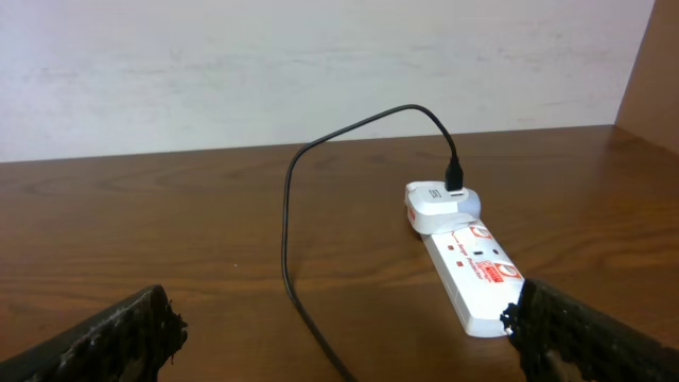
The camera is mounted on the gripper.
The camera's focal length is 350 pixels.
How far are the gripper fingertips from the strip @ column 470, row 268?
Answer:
approximately 24.6 centimeters
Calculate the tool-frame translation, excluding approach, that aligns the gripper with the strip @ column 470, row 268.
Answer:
right 11.8 centimeters / down 12.1 centimeters
